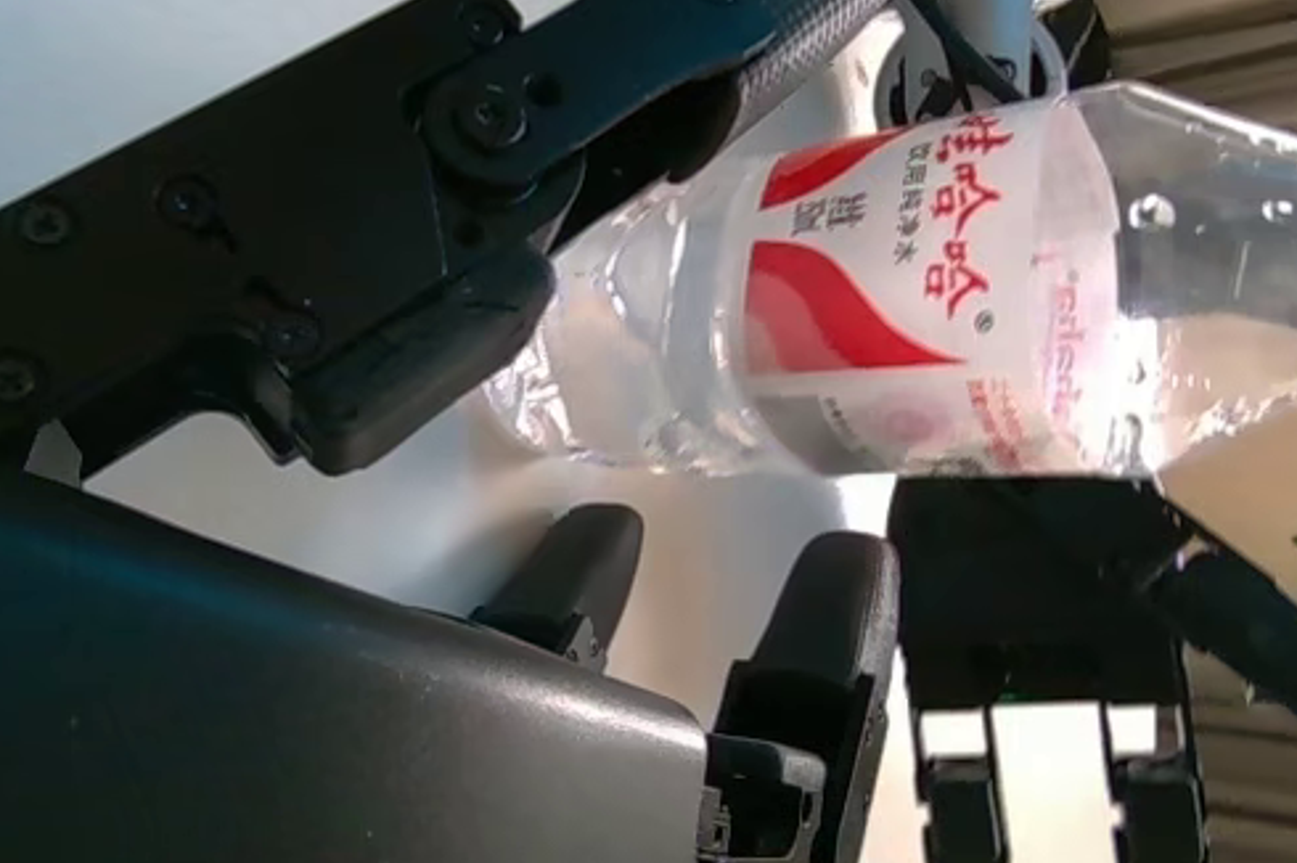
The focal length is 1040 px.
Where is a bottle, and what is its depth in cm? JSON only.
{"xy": [1097, 279], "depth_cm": 13.7}
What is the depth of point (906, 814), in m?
0.327
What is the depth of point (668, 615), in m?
0.237
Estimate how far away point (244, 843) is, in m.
0.057
